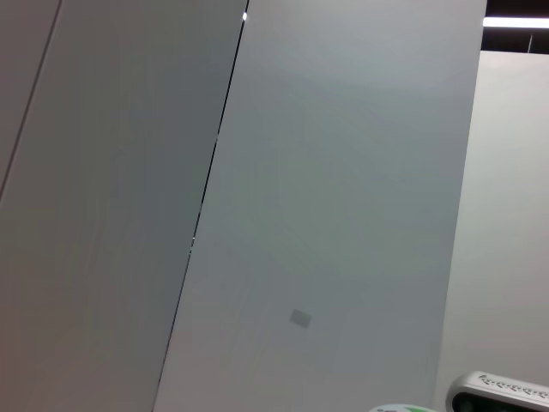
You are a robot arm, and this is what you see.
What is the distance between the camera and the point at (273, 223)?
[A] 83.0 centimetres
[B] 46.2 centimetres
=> A
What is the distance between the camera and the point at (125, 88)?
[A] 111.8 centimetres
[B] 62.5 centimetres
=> B
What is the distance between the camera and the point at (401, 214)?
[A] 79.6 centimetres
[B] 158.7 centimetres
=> A
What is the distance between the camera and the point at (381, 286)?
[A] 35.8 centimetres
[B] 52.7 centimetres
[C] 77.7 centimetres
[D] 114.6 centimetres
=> C
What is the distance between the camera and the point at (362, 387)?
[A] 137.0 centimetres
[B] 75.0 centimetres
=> B
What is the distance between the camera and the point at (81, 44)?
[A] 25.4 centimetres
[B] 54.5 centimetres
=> B
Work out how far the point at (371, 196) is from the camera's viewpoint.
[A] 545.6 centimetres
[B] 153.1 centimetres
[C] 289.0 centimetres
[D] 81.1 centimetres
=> D
